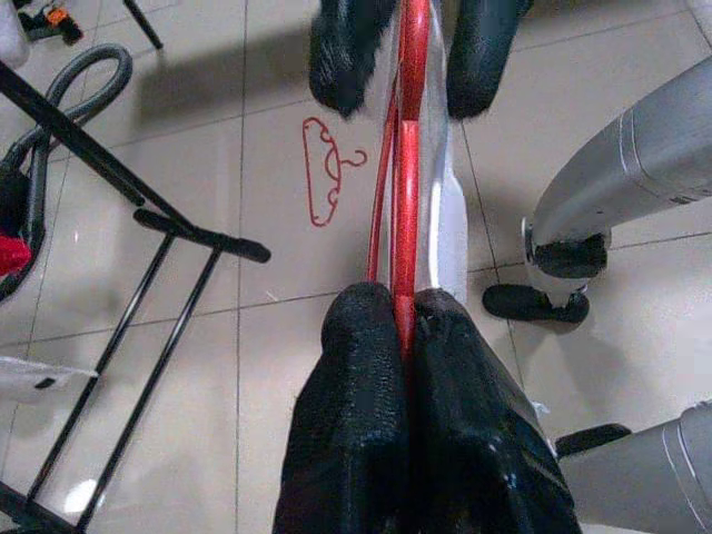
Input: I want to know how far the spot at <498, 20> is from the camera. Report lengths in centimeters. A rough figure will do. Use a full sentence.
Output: The camera is separated from the spot at <498, 20> by 10cm.
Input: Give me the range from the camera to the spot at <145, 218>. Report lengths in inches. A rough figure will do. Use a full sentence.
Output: Along the camera's viewing axis, the spot at <145, 218> is 44in out.
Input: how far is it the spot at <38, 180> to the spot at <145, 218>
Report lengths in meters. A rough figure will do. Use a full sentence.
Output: The spot at <145, 218> lies at a distance from the spot at <38, 180> of about 0.40m.
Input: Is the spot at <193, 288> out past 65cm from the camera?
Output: yes
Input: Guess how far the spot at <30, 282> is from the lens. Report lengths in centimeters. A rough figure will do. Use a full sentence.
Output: Relative to the camera, the spot at <30, 282> sits at a depth of 117cm.
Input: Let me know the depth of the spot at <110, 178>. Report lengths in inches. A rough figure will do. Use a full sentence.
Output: Relative to the camera, the spot at <110, 178> sits at a depth of 39in.
